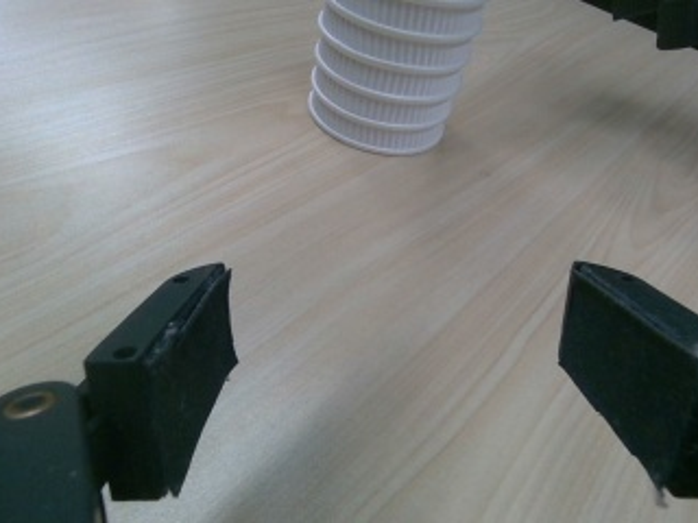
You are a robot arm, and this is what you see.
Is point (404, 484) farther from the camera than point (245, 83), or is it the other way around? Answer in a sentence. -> Of point (404, 484) and point (245, 83), the one farther from the camera is point (245, 83).
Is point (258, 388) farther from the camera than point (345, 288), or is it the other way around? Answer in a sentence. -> Of point (258, 388) and point (345, 288), the one farther from the camera is point (345, 288).
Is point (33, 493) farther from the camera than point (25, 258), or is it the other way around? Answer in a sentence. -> Of point (33, 493) and point (25, 258), the one farther from the camera is point (25, 258).
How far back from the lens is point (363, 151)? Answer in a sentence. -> The distance from the camera to point (363, 151) comes out to 24.5 cm.
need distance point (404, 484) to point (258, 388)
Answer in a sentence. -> As the crow flies, point (404, 484) to point (258, 388) is 5.2 cm.
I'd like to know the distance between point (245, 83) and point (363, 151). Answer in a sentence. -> A string stretched from point (245, 83) to point (363, 151) would measure 8.4 cm.
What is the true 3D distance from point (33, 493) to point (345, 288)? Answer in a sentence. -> A straight line from point (33, 493) to point (345, 288) would be 13.7 cm long.
